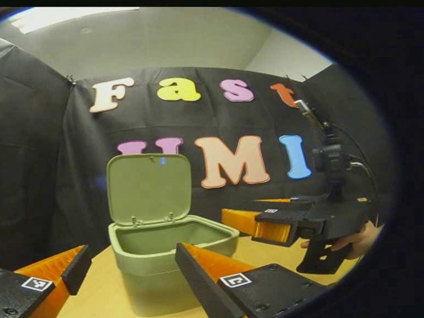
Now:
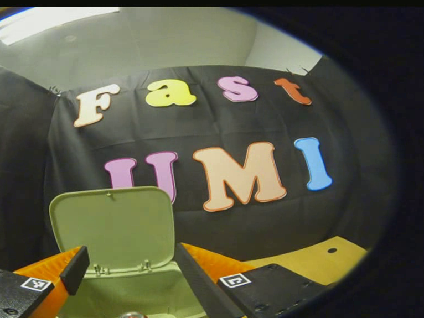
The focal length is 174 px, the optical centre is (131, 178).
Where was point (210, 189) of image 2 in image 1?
[207, 170]
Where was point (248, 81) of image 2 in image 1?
[247, 84]
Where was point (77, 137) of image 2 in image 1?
[92, 121]
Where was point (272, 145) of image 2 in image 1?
[260, 138]
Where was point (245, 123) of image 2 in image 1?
[239, 119]
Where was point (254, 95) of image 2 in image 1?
[250, 97]
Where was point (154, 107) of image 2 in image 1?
[164, 100]
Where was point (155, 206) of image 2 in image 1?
[180, 170]
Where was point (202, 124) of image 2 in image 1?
[204, 117]
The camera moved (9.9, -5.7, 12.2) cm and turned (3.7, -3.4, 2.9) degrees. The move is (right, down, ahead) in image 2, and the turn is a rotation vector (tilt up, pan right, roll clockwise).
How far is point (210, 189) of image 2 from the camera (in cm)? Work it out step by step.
In image 1: (207, 170)
Lens distortion: too large to triangulate
Depth by eye ≈ 59.1 cm
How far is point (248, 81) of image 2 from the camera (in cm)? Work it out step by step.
In image 1: (247, 84)
Lens distortion: too large to triangulate
Depth by eye ≈ 59.5 cm
